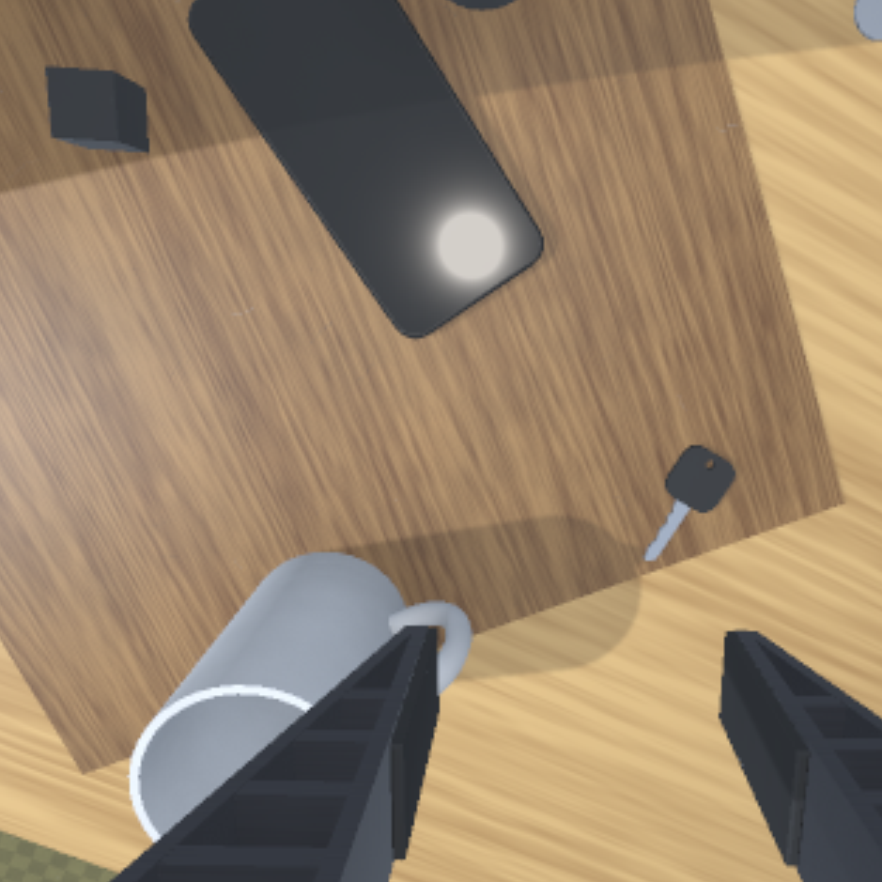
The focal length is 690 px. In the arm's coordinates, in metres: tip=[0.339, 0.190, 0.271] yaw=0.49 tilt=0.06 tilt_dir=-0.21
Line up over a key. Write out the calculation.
Key: at (691, 488)
Spot straight below the gripper: (534, 445)
Offset right in the picture ≈ 0.071 m
Offset up in the picture ≈ -0.018 m
Picture right, in the arm's axes = (cos(yaw), sin(yaw)) = (cos(0.49), sin(0.49)) = (0.882, 0.471)
Picture up, in the arm's axes = (-sin(yaw), cos(yaw)) = (-0.471, 0.882)
Move = offset right × picture right + offset up × picture up = 0.071 × (0.882, 0.471) + (-0.018) × (-0.471, 0.882) = (0.071, 0.018) m
New position = tip + move = (0.339, 0.190) + (0.071, 0.018) = (0.410, 0.208) m
Distance to move = √(0.071² + 0.018²) = 0.073 m
Lined up already (within 0.02 m)? 0.073 ≥ 0.02, so no
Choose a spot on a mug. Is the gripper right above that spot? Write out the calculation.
Mug: at (280, 660)
Spot straight below the gripper: (534, 445)
Offset right in the picture ≈ -0.087 m
Offset up in the picture ≈ -0.051 m
Picture right, in the arm's axes = (cos(yaw), sin(yaw)) = (cos(0.49), sin(0.49)) = (0.882, 0.471)
Picture up, in the arm's axes = (-sin(yaw), cos(yaw)) = (-0.471, 0.882)
Move = offset right × picture right + offset up × picture up = -0.087 × (0.882, 0.471) + (-0.051) × (-0.471, 0.882) = (-0.053, -0.086) m
New position = tip + move = (0.339, 0.190) + (-0.053, -0.086) = (0.286, 0.104) m
Distance to move = √((-0.053)² + (-0.086)²) = 0.101 m
Lined up (within 0.02 m)? 0.101 ≥ 0.02, so no
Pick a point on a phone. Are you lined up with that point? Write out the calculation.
Phone: at (364, 122)
Spot straight below the gripper: (534, 445)
Offset right in the picture ≈ -0.069 m
Offset up in the picture ≈ 0.131 m
Picture right, in the arm's axes = (cos(yaw), sin(yaw)) = (cos(0.49), sin(0.49)) = (0.882, 0.471)
Picture up, in the arm's axes = (-sin(yaw), cos(yaw)) = (-0.471, 0.882)
Move = offset right × picture right + offset up × picture up = -0.069 × (0.882, 0.471) + 0.131 × (-0.471, 0.882) = (-0.123, 0.083) m
New position = tip + move = (0.339, 0.190) + (-0.123, 0.083) = (0.216, 0.273) m
Distance to move = √((-0.123)² + 0.083²) = 0.148 m
Lined up (within 0.02 m)? 0.148 ≥ 0.02, so no
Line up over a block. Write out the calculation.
Block: at (97, 108)
Spot straight below the gripper: (534, 445)
Offset right in the picture ≈ -0.161 m
Offset up in the picture ≈ 0.129 m
Picture right, in the arm's axes = (cos(yaw), sin(yaw)) = (cos(0.49), sin(0.49)) = (0.882, 0.471)
Picture up, in the arm's axes = (-sin(yaw), cos(yaw)) = (-0.471, 0.882)
Move = offset right × picture right + offset up × picture up = -0.161 × (0.882, 0.471) + 0.129 × (-0.471, 0.882) = (-0.203, 0.038) m
New position = tip + move = (0.339, 0.190) + (-0.203, 0.038) = (0.136, 0.228) m
Distance to move = √((-0.203)² + 0.038²) = 0.207 m
Lined up already (within 0.02 m)? 0.207 ≥ 0.02, so no
